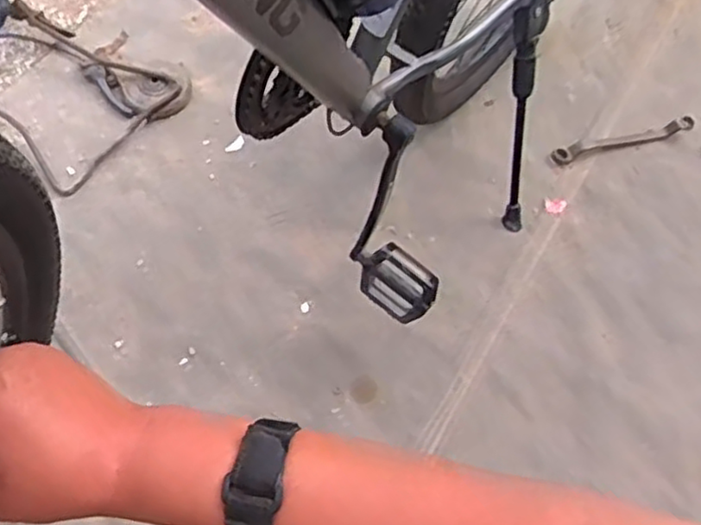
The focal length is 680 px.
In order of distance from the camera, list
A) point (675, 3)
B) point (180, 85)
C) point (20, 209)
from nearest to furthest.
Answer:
1. point (20, 209)
2. point (180, 85)
3. point (675, 3)

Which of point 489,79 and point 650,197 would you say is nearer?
point 650,197

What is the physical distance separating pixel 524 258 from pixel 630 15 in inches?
22.89

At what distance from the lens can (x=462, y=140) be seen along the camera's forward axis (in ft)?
3.580

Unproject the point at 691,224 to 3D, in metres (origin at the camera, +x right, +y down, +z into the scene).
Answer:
(0.483, -0.047, 1.051)

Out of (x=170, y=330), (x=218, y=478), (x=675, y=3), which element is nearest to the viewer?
(x=218, y=478)

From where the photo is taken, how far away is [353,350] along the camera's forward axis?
2.857ft

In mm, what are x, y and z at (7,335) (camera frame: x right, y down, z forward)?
(-315, 66, 590)

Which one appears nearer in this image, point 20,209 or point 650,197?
point 20,209

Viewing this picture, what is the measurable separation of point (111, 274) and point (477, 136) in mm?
583

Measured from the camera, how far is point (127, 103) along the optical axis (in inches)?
41.17

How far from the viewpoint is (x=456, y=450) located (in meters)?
0.818

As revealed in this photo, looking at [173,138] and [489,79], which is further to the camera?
[489,79]

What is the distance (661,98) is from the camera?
119.5cm

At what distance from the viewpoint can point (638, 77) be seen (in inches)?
48.67

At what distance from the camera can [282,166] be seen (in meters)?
1.038

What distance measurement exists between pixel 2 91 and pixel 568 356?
93.2cm

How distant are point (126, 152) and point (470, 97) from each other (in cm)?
55.7

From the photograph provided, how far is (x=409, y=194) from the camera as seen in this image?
3.368 ft

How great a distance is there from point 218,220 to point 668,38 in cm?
86.9

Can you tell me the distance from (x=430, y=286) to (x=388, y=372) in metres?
0.145

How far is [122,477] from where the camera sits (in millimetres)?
297

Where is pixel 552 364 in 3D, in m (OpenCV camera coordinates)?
(0.257, 0.134, 0.895)
